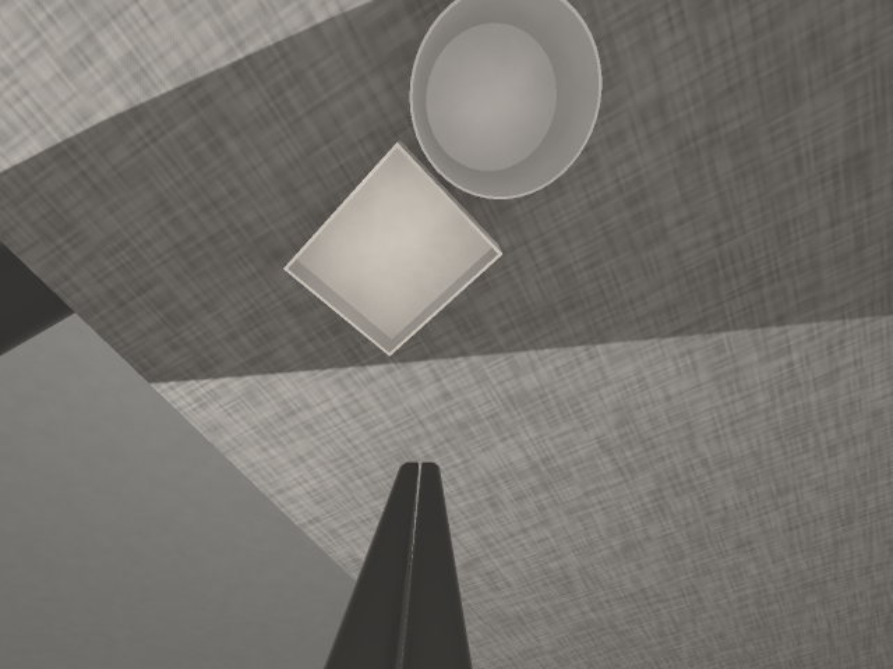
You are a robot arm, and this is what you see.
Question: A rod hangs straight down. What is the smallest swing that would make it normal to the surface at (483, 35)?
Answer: 0°

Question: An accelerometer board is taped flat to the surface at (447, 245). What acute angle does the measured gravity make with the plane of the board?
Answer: 90°

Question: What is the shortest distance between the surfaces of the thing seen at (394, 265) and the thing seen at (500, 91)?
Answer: 11 millimeters

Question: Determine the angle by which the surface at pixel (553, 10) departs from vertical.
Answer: 3°

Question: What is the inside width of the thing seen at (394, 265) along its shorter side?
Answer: 85 millimeters

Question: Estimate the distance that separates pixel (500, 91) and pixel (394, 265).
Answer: 120 millimeters

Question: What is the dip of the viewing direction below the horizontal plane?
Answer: 63°

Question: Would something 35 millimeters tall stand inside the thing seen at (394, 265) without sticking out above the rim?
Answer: no

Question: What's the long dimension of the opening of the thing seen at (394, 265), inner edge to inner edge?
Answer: 99 millimeters

